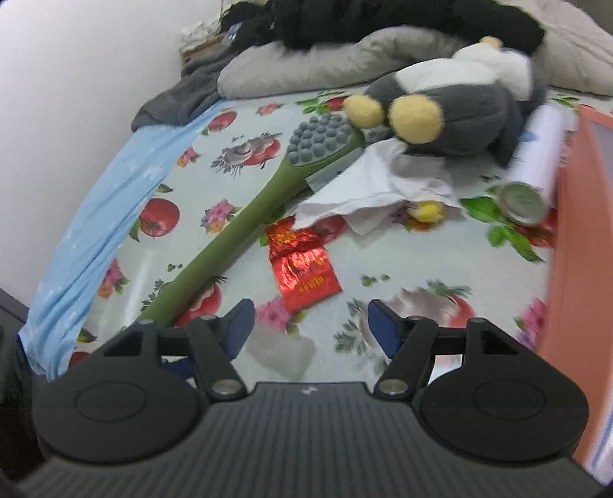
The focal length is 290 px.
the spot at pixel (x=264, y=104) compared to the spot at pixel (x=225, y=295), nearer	The spot at pixel (x=225, y=295)
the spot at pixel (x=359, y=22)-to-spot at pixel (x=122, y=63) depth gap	589 millimeters
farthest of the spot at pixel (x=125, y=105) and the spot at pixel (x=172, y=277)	The spot at pixel (x=125, y=105)
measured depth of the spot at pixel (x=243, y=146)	458 millimeters
